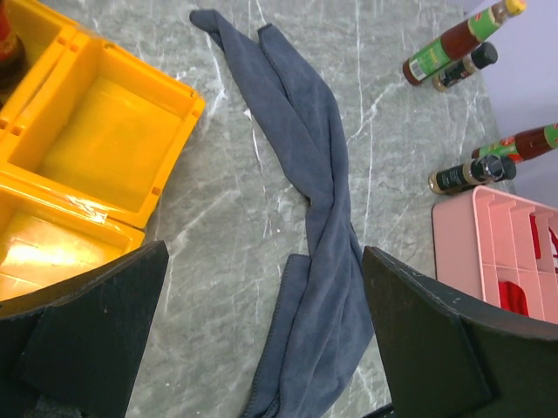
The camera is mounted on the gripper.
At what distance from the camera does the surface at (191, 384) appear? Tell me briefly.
The surface at (191, 384) sits about 13.8 inches away.
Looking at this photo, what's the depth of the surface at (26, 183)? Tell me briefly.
That's 10.0 inches.
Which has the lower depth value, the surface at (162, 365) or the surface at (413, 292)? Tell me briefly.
The surface at (413, 292).
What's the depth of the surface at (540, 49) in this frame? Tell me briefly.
It's 27.1 inches away.
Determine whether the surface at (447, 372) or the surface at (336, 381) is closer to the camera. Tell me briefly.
The surface at (447, 372) sits closer.
